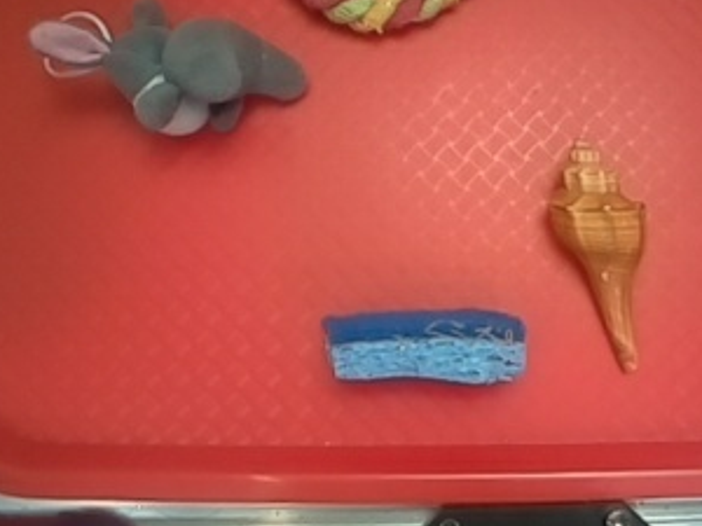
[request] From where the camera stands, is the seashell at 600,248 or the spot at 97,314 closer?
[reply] seashell at 600,248
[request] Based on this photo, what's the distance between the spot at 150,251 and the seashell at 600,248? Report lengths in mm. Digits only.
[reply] 195
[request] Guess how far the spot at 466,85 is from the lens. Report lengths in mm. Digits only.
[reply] 339
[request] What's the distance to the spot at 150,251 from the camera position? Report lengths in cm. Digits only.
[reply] 35.4
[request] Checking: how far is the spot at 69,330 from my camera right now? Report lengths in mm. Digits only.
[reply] 357
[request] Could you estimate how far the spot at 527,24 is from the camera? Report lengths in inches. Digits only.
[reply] 13.3
